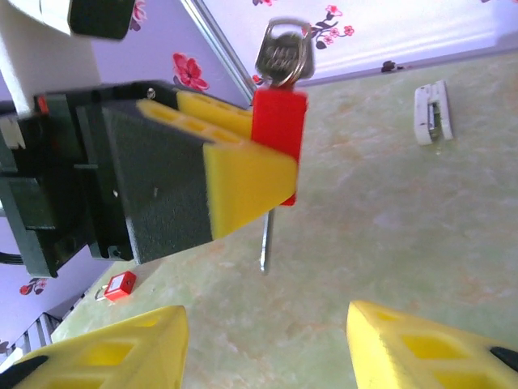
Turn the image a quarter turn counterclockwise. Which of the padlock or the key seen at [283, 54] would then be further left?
the key
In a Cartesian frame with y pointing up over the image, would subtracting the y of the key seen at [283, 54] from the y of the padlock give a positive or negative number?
negative
